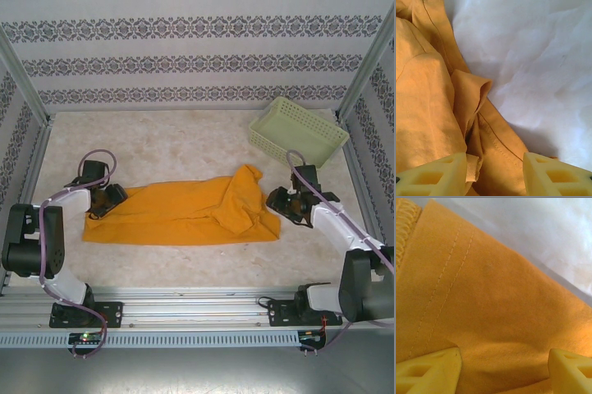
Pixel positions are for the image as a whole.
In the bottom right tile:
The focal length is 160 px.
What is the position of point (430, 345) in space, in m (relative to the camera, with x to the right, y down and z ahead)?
(-0.034, 0.026, 0.087)

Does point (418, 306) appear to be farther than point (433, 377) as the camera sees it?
Yes

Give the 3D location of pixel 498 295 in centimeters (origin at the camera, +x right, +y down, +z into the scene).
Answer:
(0.3, 0.0, 9.2)

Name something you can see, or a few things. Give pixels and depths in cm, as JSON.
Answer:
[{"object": "double-stitched hem", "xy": [444, 279], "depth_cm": 8.4}]

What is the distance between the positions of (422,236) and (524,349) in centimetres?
8.6

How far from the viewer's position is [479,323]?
92 millimetres

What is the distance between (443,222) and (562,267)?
80 mm

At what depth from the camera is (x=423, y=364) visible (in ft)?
0.24

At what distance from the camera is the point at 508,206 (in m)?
0.09

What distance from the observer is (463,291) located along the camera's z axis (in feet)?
0.29

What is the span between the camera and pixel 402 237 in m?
0.08

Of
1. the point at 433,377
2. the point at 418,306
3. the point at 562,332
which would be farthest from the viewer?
the point at 562,332

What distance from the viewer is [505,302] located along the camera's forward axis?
94 millimetres

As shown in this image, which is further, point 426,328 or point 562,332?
point 562,332

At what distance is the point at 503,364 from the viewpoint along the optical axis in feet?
0.33

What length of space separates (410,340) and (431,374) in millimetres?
28

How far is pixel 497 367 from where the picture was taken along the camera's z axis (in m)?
0.10

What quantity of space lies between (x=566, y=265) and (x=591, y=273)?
2.5 cm
